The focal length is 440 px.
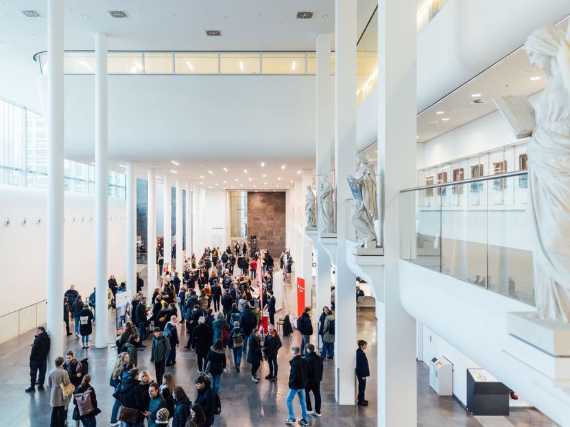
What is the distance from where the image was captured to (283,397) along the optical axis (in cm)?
959

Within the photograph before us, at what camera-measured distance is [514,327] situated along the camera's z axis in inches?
99.1

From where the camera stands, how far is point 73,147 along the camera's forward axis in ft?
55.8

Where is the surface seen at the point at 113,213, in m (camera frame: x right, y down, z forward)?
(-10.02, 0.00, 25.17)

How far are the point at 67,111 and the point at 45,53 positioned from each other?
2081 millimetres

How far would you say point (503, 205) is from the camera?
3687mm

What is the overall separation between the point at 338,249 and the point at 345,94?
3608mm

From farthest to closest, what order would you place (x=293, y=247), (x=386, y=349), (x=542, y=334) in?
(x=293, y=247), (x=386, y=349), (x=542, y=334)

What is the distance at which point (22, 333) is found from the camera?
14053 millimetres

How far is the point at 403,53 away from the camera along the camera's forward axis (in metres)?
5.99

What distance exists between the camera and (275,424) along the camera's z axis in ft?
27.1

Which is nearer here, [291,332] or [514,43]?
[514,43]

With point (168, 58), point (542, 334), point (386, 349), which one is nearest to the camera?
point (542, 334)

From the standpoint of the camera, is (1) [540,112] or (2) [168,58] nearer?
(1) [540,112]

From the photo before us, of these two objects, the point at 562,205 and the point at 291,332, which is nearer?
the point at 562,205

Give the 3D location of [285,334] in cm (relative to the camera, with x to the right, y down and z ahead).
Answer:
(2, 390, 1408)

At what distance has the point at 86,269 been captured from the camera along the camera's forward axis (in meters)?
20.8

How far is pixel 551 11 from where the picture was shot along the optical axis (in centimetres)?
500

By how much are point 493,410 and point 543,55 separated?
8.75 metres

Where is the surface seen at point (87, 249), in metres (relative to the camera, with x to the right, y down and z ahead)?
(-9.58, 1.73, 20.85)

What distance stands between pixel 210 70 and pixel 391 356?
13.1m

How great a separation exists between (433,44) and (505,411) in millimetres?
7554

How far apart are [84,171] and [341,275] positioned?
915 inches
